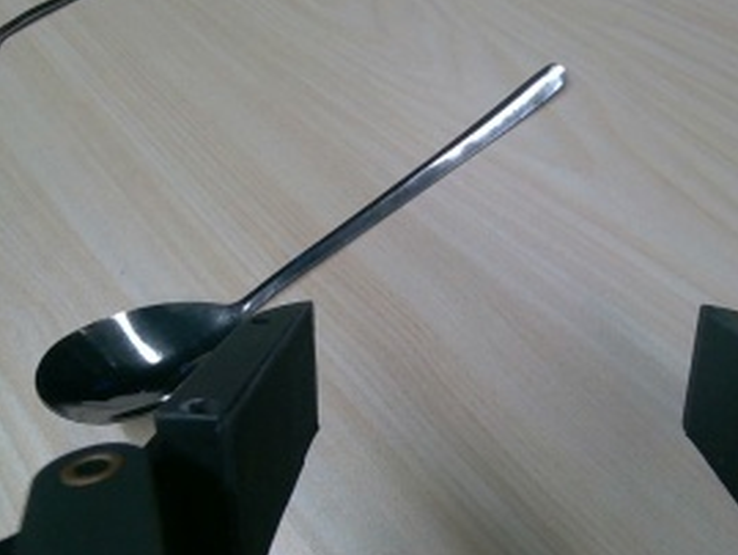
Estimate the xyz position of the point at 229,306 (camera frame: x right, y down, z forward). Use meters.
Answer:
(-0.040, 0.009, 0.181)

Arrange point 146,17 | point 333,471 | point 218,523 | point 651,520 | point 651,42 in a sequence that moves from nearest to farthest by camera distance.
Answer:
point 218,523, point 651,520, point 333,471, point 651,42, point 146,17

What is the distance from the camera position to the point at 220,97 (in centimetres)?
22.4

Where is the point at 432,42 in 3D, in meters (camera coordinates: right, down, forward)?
(0.024, -0.086, 0.219)

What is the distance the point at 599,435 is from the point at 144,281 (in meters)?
0.140

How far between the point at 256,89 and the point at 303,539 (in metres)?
0.154

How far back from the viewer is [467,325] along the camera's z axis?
164 millimetres

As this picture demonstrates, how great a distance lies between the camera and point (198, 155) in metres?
0.212

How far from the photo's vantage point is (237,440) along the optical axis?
7.0cm

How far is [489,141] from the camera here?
19.3 cm

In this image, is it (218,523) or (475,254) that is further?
(475,254)

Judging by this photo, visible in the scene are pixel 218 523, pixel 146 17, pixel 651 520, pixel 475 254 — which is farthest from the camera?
pixel 146 17

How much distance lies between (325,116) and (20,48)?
135 millimetres

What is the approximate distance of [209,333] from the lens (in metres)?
0.172

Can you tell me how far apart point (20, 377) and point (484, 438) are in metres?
0.133

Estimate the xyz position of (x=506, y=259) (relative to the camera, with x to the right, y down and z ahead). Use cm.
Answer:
(4.0, -0.5, 17.2)

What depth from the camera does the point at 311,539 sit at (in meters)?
0.145

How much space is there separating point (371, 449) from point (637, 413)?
6.9 centimetres

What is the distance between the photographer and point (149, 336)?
170 millimetres

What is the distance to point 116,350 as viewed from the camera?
0.166 m

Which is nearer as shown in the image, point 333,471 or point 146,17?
point 333,471

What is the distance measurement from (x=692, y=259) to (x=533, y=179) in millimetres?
53
